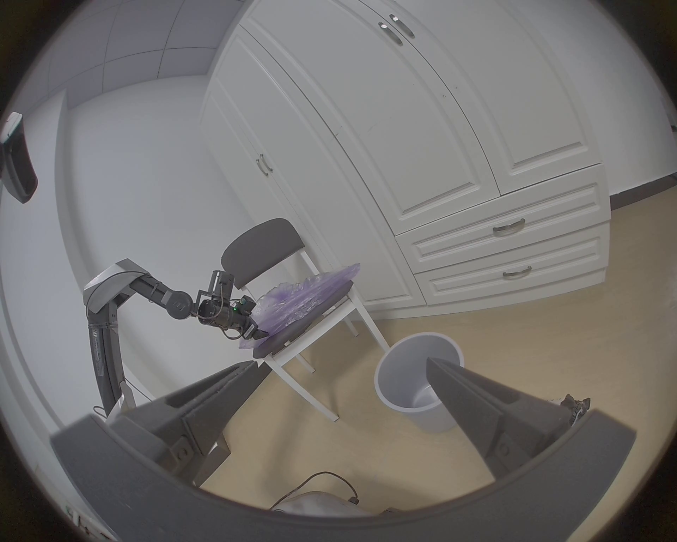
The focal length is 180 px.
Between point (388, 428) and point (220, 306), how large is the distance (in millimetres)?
626

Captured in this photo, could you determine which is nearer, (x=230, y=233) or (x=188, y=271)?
(x=188, y=271)

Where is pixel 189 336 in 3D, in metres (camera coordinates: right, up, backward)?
(-0.893, -0.390, -0.874)

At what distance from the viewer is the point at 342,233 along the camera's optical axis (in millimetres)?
819

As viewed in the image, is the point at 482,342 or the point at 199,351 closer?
the point at 482,342

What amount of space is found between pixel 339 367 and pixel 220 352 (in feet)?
2.47

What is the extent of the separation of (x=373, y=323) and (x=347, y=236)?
0.39m

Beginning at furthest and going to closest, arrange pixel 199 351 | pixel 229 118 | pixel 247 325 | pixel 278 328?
pixel 199 351 → pixel 229 118 → pixel 278 328 → pixel 247 325

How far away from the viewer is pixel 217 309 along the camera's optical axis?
357 mm

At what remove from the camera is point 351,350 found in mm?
944

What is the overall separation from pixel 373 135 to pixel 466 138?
289 millimetres

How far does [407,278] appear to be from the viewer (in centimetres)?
77.2

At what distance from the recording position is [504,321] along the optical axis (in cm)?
53.8

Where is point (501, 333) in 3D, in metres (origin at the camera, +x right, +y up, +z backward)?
(0.597, -0.225, -0.507)

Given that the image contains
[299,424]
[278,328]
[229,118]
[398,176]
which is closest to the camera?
[278,328]

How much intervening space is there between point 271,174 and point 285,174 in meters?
0.10

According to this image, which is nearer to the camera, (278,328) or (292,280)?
(278,328)

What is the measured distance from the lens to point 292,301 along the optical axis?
1.766 ft

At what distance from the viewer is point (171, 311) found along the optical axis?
299 millimetres

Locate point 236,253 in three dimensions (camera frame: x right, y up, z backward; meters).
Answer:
(-0.465, 0.084, -0.773)

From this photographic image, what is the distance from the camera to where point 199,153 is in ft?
3.09

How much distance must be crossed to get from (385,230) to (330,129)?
0.44 meters

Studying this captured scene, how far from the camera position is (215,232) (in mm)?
1023
